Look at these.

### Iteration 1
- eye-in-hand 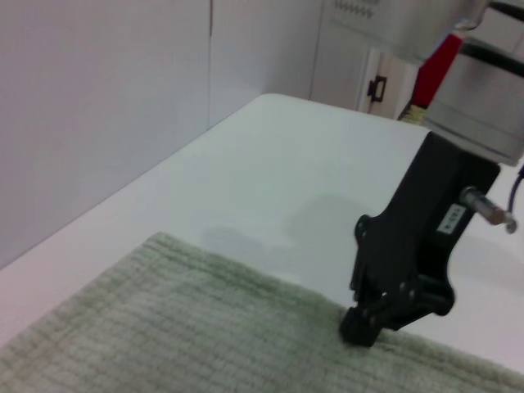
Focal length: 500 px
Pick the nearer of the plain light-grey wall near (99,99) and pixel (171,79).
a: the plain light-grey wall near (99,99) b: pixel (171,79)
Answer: a: the plain light-grey wall near (99,99)
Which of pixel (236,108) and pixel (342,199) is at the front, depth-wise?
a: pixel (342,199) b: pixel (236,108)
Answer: a: pixel (342,199)

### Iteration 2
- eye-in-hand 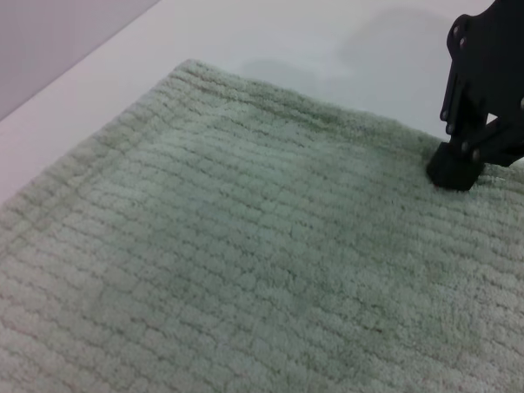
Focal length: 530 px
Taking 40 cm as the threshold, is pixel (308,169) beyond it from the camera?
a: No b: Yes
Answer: a: No

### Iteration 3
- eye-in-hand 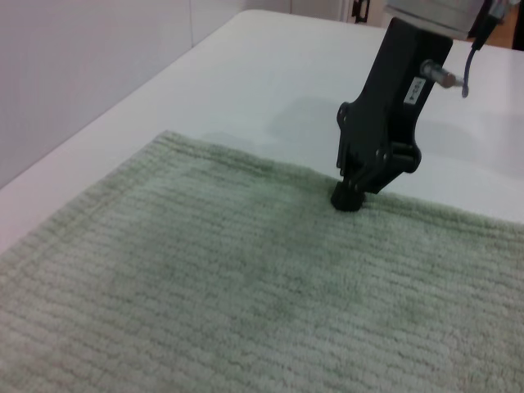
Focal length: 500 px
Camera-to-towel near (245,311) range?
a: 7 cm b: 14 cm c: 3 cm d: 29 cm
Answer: d: 29 cm
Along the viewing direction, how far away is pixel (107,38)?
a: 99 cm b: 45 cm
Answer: b: 45 cm
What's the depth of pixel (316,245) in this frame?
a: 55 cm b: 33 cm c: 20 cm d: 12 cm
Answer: b: 33 cm

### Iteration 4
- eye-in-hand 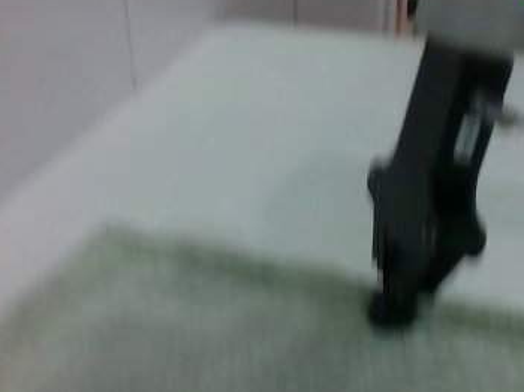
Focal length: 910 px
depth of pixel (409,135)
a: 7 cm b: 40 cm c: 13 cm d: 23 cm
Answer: b: 40 cm
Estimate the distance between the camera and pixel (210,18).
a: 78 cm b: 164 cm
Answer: a: 78 cm
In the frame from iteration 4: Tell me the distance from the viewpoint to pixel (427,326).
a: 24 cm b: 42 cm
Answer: b: 42 cm
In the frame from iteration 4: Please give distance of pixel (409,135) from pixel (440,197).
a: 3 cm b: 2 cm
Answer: a: 3 cm
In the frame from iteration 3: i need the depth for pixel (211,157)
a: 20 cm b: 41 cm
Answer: b: 41 cm
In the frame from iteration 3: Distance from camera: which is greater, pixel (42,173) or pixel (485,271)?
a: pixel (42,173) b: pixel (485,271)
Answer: a: pixel (42,173)
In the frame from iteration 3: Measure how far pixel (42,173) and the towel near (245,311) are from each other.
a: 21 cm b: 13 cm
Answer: a: 21 cm
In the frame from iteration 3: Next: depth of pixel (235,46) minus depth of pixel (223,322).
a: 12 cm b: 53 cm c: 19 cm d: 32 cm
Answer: d: 32 cm
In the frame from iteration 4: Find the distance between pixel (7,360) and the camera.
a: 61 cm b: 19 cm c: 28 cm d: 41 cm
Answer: d: 41 cm
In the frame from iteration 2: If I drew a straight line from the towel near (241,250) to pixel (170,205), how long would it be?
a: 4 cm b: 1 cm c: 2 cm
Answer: a: 4 cm
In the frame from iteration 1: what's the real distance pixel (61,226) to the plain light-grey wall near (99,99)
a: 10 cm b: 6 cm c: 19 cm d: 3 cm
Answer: a: 10 cm
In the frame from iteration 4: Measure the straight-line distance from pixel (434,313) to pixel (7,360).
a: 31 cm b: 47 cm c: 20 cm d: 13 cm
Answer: c: 20 cm
